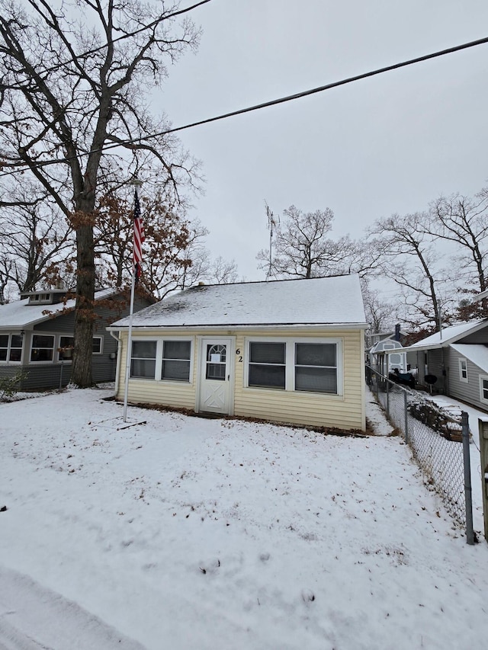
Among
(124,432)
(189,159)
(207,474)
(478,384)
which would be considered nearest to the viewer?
(207,474)

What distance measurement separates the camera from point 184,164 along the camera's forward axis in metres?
14.5

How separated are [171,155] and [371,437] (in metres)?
15.0

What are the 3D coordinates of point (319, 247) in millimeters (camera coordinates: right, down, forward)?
(6736, -6975, 25750)

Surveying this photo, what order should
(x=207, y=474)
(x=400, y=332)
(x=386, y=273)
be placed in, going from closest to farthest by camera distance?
(x=207, y=474) → (x=386, y=273) → (x=400, y=332)

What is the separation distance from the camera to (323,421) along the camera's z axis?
7418 millimetres

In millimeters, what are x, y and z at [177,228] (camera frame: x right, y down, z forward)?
(-3513, -5058, 15117)

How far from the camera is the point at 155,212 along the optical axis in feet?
47.7

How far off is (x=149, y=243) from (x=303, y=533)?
45.0 feet

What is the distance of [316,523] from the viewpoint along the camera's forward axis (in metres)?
3.38

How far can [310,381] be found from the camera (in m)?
7.70

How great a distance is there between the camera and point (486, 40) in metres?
3.55

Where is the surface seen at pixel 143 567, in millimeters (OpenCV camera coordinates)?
(-921, 2228, 2639)

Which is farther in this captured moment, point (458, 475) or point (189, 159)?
point (189, 159)

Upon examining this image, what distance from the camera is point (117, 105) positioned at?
1356 cm

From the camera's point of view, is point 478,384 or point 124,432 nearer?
point 124,432

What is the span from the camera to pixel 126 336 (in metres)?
10.1

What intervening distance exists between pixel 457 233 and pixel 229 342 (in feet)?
82.5

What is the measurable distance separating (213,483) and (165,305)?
816cm

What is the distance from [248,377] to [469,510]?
5823mm

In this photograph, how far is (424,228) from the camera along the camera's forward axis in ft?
83.9

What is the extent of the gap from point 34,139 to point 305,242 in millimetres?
20091

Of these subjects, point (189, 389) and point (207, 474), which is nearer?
point (207, 474)
